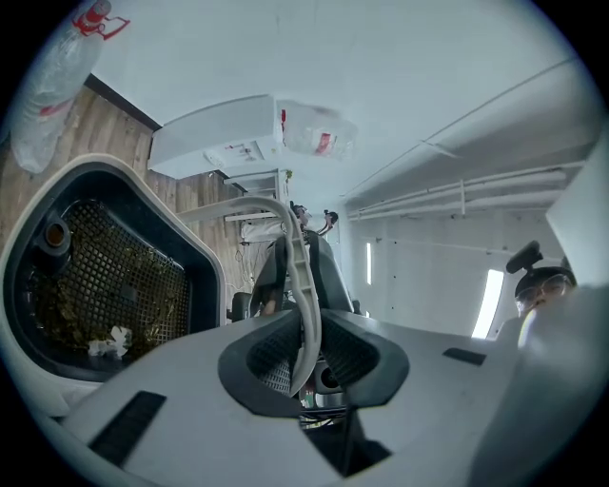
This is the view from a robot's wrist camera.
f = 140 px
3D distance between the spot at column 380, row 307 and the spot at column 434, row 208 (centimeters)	343
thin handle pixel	column 303, row 277
